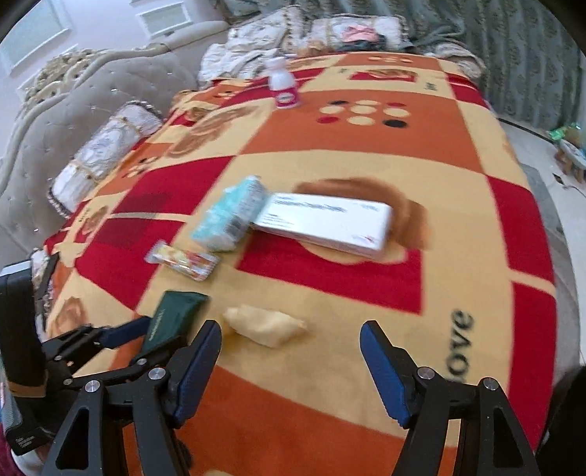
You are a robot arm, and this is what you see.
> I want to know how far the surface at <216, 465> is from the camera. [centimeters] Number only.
10.4
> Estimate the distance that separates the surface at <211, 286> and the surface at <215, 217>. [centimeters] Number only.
6.1
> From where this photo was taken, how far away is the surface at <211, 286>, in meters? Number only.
0.204
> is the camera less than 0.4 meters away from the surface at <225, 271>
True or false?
true
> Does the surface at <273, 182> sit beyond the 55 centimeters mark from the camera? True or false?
false
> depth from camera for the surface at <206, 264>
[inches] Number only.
8.3
